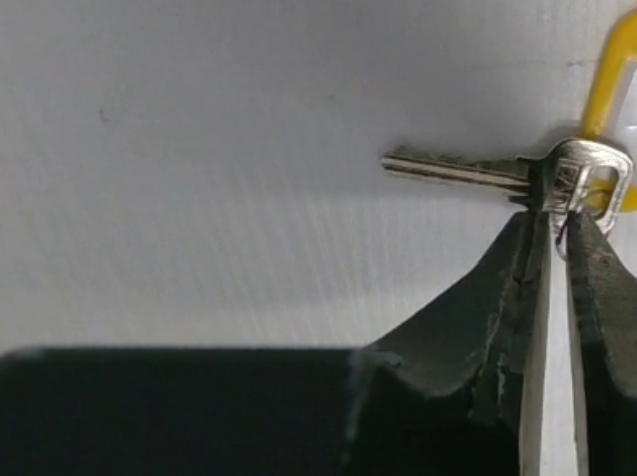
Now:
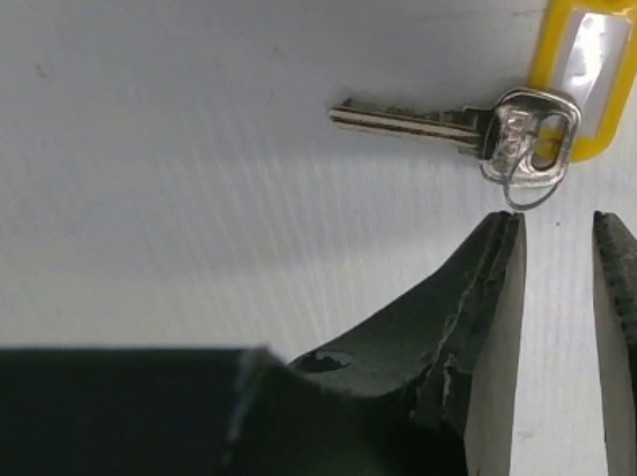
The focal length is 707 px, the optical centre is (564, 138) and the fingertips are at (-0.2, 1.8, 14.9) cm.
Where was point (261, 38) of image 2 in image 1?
[317, 85]
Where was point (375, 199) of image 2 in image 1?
[422, 245]
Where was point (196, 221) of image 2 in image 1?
[245, 262]
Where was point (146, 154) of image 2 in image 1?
[200, 198]
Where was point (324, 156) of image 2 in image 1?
[374, 202]
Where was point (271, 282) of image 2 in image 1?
[315, 323]
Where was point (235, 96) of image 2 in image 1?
[289, 142]
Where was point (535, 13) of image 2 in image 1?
[590, 63]
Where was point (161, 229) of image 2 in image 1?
[210, 270]
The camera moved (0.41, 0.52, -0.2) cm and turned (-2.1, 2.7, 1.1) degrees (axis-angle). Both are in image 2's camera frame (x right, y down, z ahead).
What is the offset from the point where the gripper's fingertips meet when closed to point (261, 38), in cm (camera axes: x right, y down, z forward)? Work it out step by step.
In image 1: (317, 85)
Lens distortion: small
Corrected for the turn = (317, 85) rotated by (2.1, -2.7, -1.1) degrees = (277, 63)
Parallax in y = 63 - 38 = 25 px
Pixels from centre = 63 - 138 = -75 px
Depth = (focal length × move down - pixels from centre × move ahead) / parallax = (707 × 0.52 - (-75) × (-0.2)) / 25 = (367.64 - 15) / 25 = 352.64 / 25 = 14.1 cm
Right of the camera = (x - centre x) × depth / focal length = (261 - 564) × 14.1 / 707 = -6.0 cm
Down from the camera = (y - centre y) × depth / focal length = (38 - 138) × 14.1 / 707 = -2.0 cm
From the fingertips = (right, down, depth) - fingertips = (-6.0, -2.0, 14.1) - (-0.2, 1.8, 14.9) = (-5.8, -3.8, -0.8) cm
Would the fingertips close on that exact spot? no
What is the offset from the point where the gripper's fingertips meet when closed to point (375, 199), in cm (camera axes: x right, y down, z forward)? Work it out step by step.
In image 1: (422, 245)
Lens distortion: small
Corrected for the turn = (422, 245) rotated by (2.1, -2.7, -1.1) degrees = (390, 223)
Parallax in y = 223 - 199 = 24 px
Pixels from centre = 223 - 138 = 85 px
Depth = (focal length × move down - pixels from centre × move ahead) / parallax = (707 × 0.52 - 85 × (-0.2)) / 24 = (367.64 - (-17)) / 24 = 384.64 / 24 = 16.0 cm
Right of the camera = (x - centre x) × depth / focal length = (375 - 564) × 16.0 / 707 = -4.3 cm
Down from the camera = (y - centre y) × depth / focal length = (199 - 138) × 16.0 / 707 = 1.4 cm
From the fingertips = (right, down, depth) - fingertips = (-4.3, 1.4, 16.0) - (-0.2, 1.8, 14.9) = (-4.1, -0.4, 1.1) cm
Would the fingertips close on that exact spot? maybe
